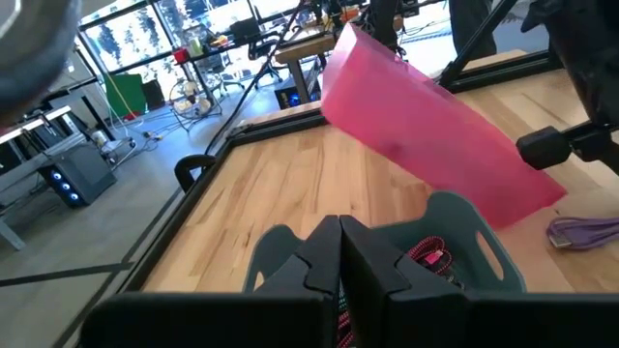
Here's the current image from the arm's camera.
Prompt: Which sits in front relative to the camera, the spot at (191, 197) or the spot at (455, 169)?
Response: Should be the spot at (455, 169).

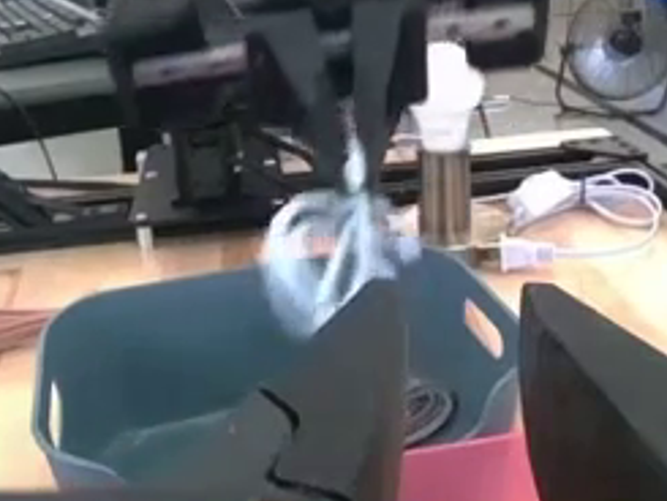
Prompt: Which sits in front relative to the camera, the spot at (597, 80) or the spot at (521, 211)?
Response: Should be the spot at (521, 211).

